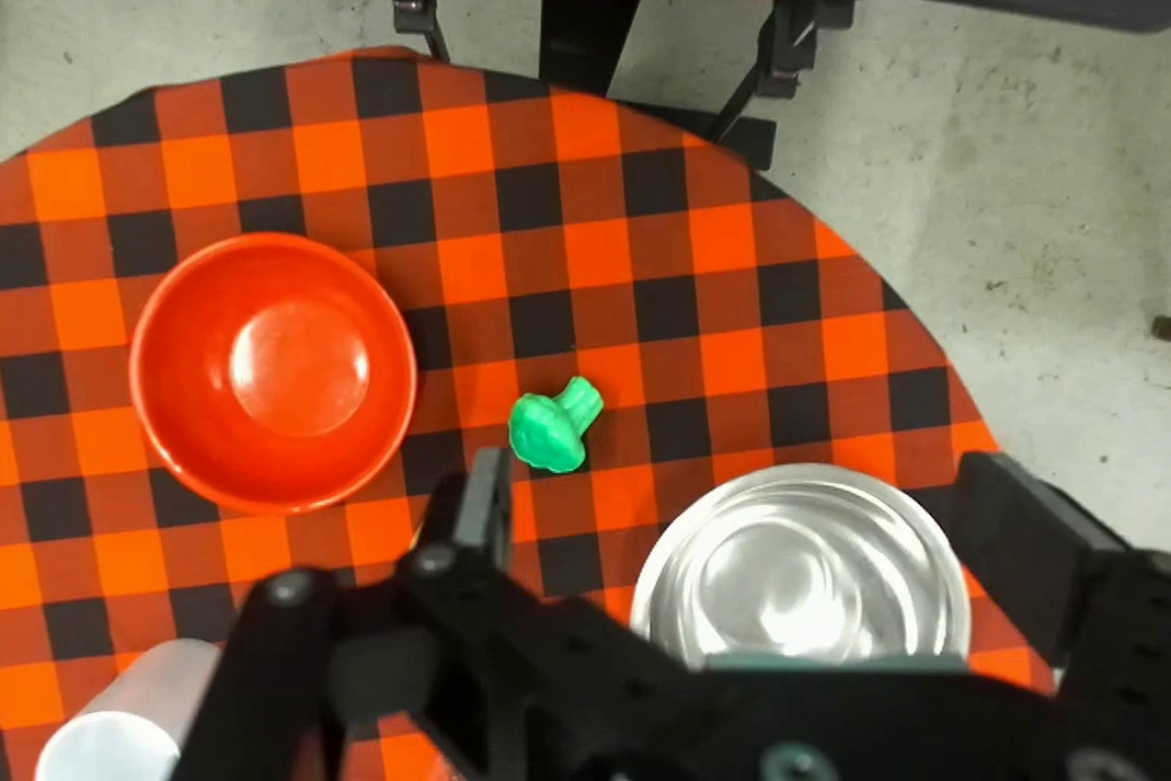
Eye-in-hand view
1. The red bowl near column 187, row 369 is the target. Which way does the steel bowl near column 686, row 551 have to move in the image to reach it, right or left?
Left.
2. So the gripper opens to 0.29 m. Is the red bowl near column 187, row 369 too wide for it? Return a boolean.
False
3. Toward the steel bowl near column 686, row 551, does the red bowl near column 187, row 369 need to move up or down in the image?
Down.
